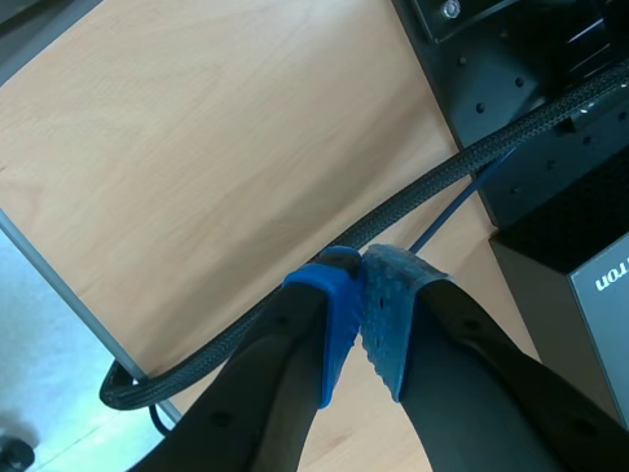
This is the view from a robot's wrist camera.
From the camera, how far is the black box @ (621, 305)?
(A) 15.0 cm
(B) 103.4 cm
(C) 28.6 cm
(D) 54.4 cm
(C)
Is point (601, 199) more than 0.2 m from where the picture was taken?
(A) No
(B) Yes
(B)
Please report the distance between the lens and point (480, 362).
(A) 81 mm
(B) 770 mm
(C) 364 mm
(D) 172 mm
(A)
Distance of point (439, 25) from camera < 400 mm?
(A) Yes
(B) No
(A)
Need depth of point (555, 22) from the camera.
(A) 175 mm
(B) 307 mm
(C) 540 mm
(B)
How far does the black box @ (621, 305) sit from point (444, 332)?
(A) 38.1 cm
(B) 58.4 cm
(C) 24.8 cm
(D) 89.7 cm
(C)
